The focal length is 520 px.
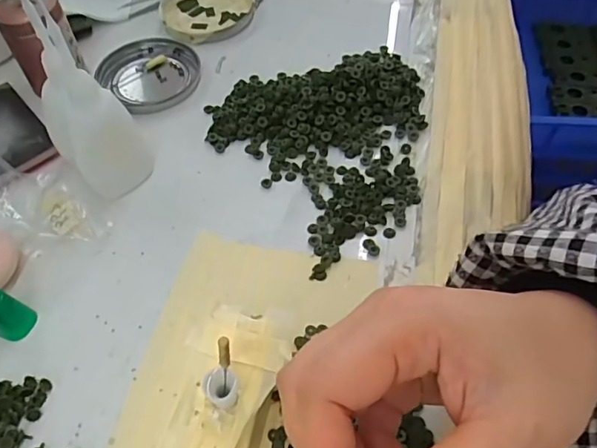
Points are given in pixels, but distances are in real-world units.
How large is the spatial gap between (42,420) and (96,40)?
328 millimetres

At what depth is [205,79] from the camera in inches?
15.91

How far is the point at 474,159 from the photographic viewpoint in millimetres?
339

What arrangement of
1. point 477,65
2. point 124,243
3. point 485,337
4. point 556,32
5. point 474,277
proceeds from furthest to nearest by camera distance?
1. point 556,32
2. point 477,65
3. point 124,243
4. point 474,277
5. point 485,337

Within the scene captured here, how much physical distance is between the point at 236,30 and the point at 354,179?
0.190m

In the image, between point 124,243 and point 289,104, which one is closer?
point 124,243

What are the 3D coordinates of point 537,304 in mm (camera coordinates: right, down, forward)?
(87, 30, 193)

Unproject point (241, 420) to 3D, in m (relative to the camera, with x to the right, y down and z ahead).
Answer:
(-0.024, 0.084, 0.216)

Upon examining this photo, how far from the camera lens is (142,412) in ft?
0.819

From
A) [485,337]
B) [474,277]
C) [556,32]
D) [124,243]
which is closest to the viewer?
[485,337]

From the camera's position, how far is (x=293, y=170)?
1.123 feet

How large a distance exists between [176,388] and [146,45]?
0.289 meters

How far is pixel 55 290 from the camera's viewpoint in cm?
29.5

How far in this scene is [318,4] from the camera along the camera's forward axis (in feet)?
1.553

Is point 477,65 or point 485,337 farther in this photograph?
point 477,65

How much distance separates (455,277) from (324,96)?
17.5cm

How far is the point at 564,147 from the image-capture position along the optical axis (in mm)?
852

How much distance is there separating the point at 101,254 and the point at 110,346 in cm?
6.1

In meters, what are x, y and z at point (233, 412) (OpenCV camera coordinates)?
(-0.028, 0.081, 0.217)

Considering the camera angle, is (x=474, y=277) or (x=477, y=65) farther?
(x=477, y=65)

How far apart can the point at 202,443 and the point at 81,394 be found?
85 mm

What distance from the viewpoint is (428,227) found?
310 millimetres

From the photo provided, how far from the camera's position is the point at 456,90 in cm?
37.5
